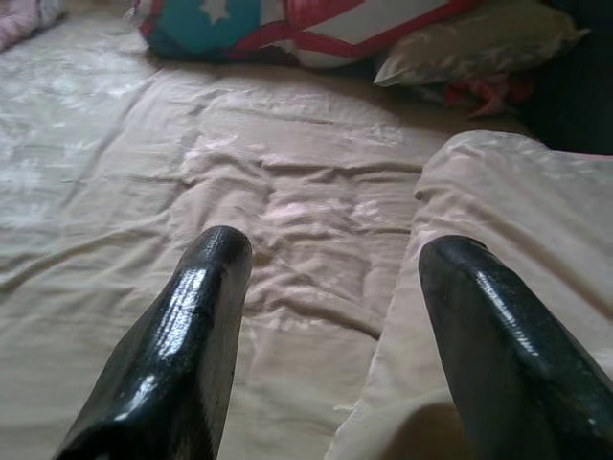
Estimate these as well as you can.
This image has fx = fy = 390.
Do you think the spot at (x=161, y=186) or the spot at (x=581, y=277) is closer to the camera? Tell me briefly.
Closer: the spot at (x=581, y=277)

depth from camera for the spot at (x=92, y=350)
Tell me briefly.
The depth is 40.3 cm.

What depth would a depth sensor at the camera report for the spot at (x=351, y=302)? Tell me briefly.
Maybe 49.7 cm.

